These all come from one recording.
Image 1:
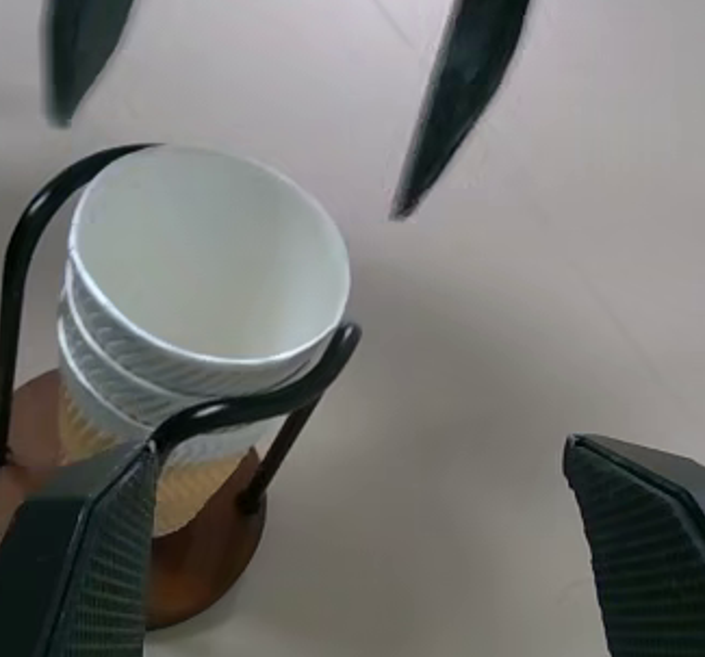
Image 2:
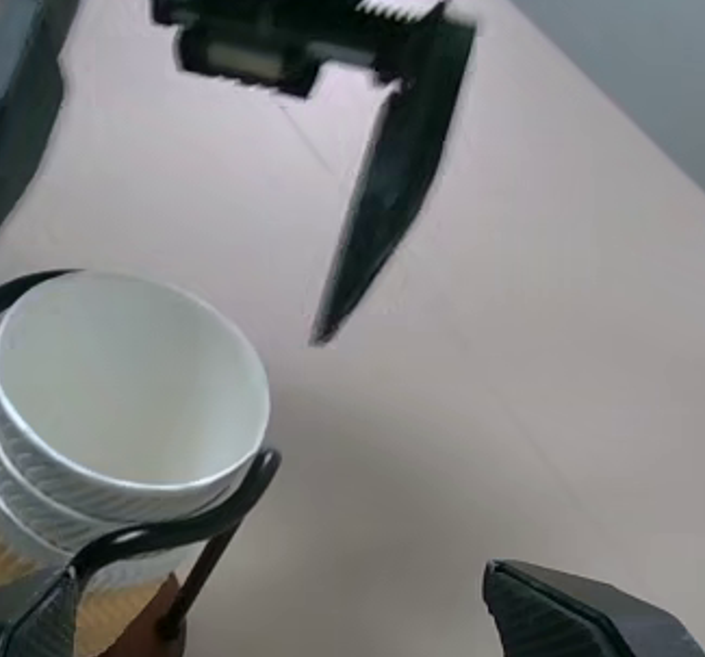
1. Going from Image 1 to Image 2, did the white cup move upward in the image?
no
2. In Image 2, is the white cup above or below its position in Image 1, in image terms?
below
